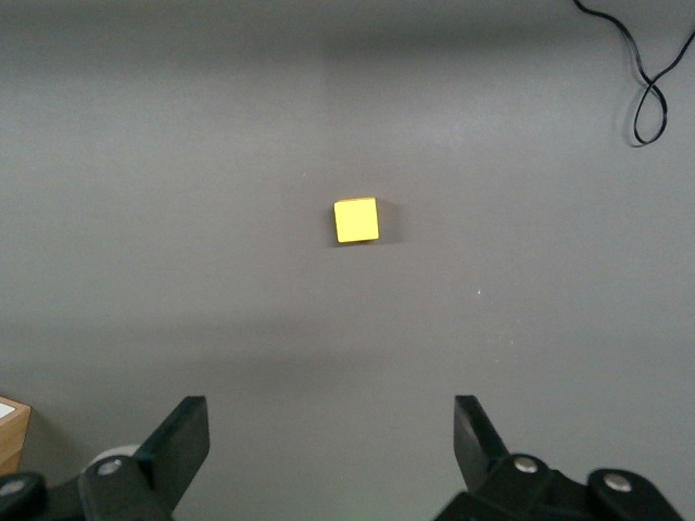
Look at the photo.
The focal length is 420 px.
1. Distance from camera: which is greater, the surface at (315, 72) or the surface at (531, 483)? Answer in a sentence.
Given the surface at (315, 72) and the surface at (531, 483), the farther one from the lens is the surface at (315, 72).
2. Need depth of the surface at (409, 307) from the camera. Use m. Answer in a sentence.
The estimated depth of the surface at (409, 307) from the camera is 0.583 meters.
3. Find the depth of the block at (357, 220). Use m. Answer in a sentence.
Looking through the camera, the block at (357, 220) is about 0.519 meters away.
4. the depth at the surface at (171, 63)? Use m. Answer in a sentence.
Seen from the camera, the surface at (171, 63) lies at a depth of 0.547 meters.
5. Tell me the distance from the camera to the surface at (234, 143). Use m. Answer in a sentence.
In camera coordinates, the surface at (234, 143) has a depth of 0.560 meters.
